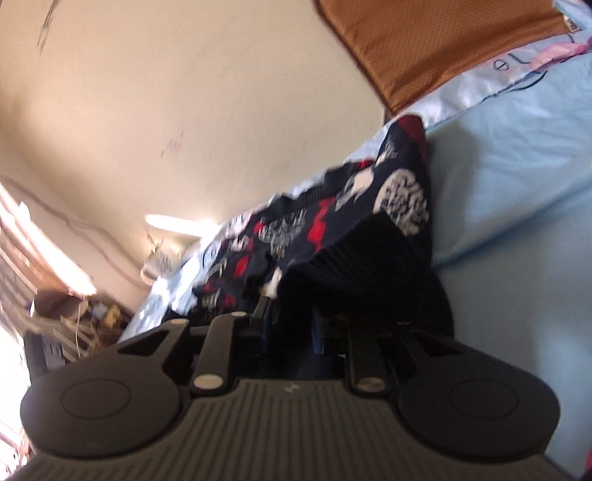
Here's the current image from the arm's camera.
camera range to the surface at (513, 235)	12.1 cm.
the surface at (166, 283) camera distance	58.7 cm.
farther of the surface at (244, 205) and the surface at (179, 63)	The surface at (244, 205).
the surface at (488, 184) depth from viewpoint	15.5 cm.
